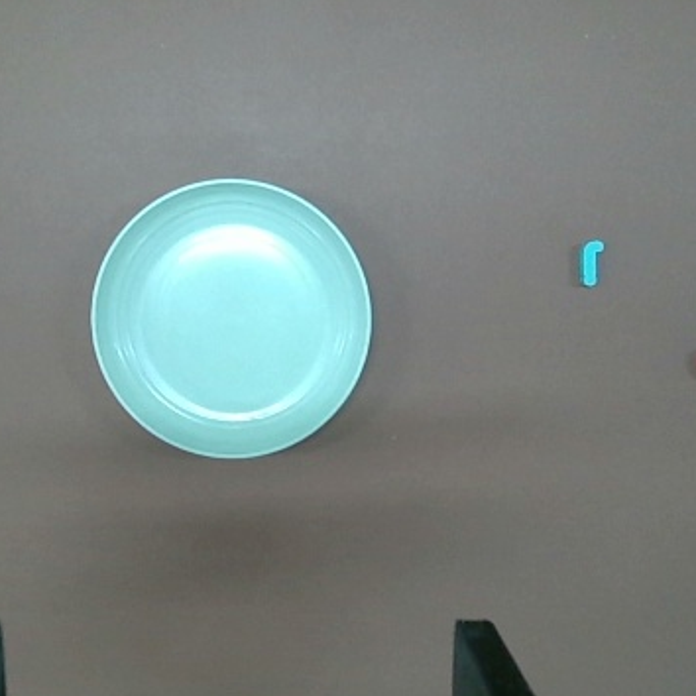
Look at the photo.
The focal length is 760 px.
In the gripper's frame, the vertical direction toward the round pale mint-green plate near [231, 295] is up.
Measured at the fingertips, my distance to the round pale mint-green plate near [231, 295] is 15.9 inches.
